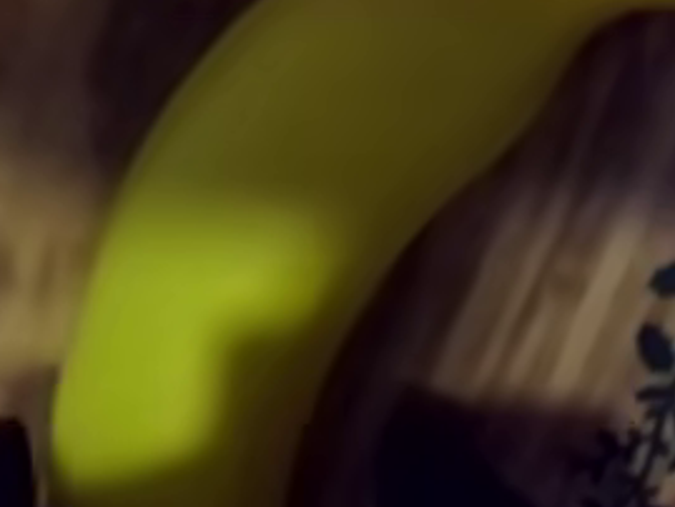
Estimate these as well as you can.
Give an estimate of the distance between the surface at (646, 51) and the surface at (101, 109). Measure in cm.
8.0

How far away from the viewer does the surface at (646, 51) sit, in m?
0.127

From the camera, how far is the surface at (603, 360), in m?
0.140

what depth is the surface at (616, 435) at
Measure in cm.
14.3

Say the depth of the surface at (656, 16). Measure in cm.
12.4

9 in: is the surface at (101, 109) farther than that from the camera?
no

